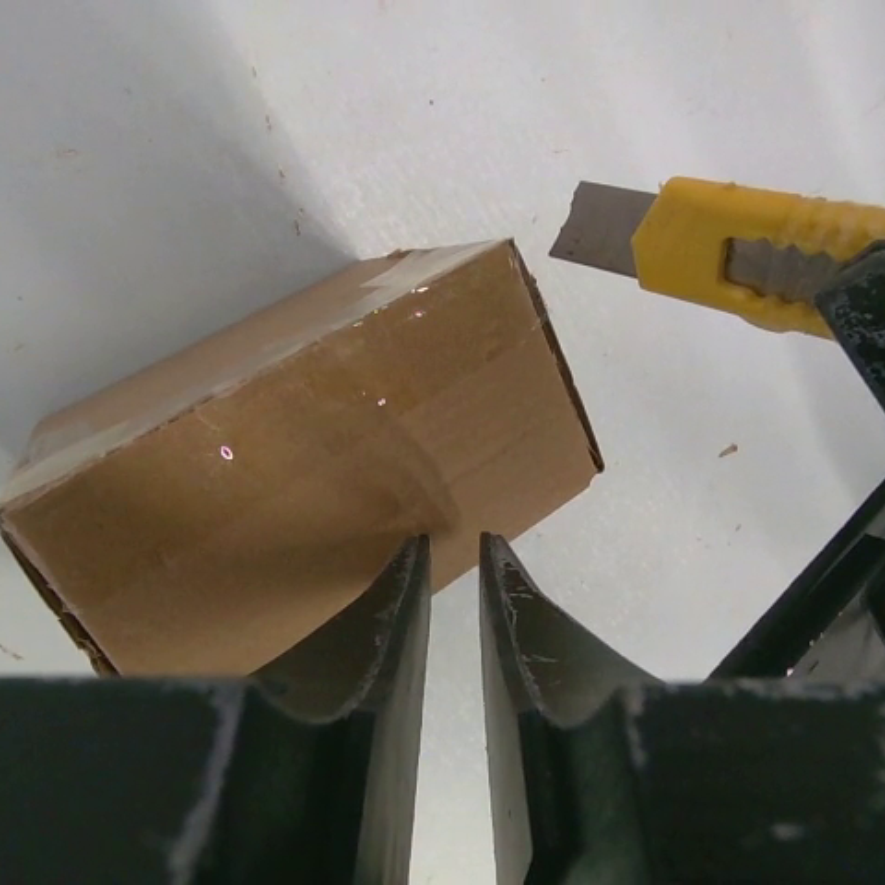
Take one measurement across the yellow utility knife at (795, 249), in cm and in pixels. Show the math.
Actual size ≈ 2.1 cm
Edges: (786, 330), (802, 198)
Apparent size = √((802 - 786)² + (330 - 198)²) = 133 px
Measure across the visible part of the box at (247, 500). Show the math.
Actual size ≈ 11.0 cm
Edges: (46, 601), (558, 345)
Apparent size = √((558 - 46)² + (601 - 345)²) = 572 px
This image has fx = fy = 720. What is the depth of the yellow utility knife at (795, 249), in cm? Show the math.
Depth = focal length · actual size / apparent size = 720 · 2.1 / 133 = 11.4 cm
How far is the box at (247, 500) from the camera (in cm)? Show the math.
Depth = focal length · actual size / apparent size = 720 · 11.0 / 572 = 13.8 cm
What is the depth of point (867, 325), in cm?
10.3
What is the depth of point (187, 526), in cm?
13.1
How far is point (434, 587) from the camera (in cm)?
15.6
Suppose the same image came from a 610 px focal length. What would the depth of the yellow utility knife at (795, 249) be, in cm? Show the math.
Depth = focal length · actual size / apparent size = 610 · 2.1 / 133 = 9.6 cm
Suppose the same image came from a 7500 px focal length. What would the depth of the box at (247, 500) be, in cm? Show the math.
Depth = focal length · actual size / apparent size = 7500 · 11.0 / 572 = 144.2 cm
